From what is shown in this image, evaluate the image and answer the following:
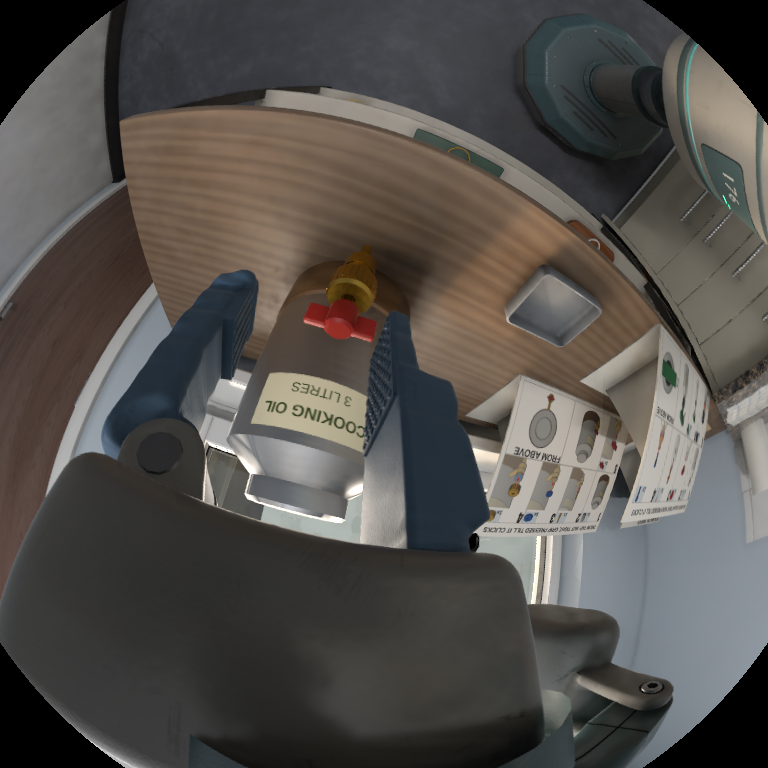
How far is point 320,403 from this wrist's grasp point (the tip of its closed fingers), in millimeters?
101

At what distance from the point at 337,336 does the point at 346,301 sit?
0.026 metres

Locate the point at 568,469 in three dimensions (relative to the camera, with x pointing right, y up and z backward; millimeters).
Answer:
(384, -178, -474)

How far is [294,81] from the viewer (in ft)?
1.728

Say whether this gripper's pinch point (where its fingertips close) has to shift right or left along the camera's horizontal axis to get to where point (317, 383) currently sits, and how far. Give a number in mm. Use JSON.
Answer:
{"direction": "left", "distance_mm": 53}

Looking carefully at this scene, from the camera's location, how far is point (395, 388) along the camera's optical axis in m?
0.082

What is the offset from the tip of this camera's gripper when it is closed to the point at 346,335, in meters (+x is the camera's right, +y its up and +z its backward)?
(-0.024, 0.010, -0.052)

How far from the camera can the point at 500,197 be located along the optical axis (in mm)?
214

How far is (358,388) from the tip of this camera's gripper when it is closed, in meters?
0.107

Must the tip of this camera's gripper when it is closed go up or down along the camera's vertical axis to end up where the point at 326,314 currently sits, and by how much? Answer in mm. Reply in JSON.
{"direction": "up", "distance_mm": 25}

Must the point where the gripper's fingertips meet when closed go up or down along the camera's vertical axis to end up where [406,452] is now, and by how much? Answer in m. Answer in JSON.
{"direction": "down", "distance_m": 0.040}

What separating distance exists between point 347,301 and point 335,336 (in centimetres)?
2.7

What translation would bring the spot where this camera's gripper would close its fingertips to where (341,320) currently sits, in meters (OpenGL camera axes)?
(-0.026, 0.018, -0.041)

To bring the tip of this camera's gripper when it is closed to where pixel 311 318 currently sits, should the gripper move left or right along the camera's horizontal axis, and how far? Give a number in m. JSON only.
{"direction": "left", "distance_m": 0.047}

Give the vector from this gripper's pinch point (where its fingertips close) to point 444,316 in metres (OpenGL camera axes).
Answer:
(0.086, 0.068, -0.227)

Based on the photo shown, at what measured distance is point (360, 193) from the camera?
0.236 metres

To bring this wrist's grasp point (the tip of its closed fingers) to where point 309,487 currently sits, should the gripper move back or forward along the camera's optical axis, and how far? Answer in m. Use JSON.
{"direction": "forward", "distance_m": 0.076}

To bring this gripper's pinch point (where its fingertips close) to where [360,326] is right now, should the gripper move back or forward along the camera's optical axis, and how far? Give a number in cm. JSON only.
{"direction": "forward", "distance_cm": 5.2}

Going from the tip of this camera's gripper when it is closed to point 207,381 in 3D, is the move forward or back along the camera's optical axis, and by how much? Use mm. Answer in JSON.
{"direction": "back", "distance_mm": 63}

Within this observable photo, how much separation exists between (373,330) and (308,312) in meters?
0.048
